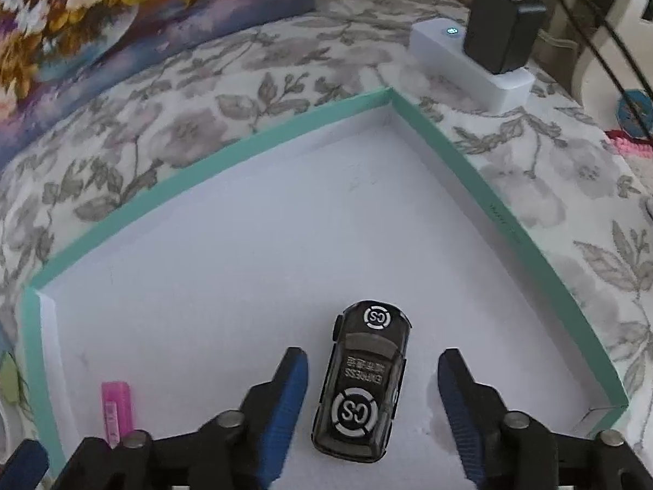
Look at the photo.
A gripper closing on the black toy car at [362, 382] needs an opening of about 3.1 cm.
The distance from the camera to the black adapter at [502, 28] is 17.6 cm.
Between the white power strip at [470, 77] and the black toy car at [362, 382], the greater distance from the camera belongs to the white power strip.
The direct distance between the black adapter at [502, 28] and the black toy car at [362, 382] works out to 23.7 cm.
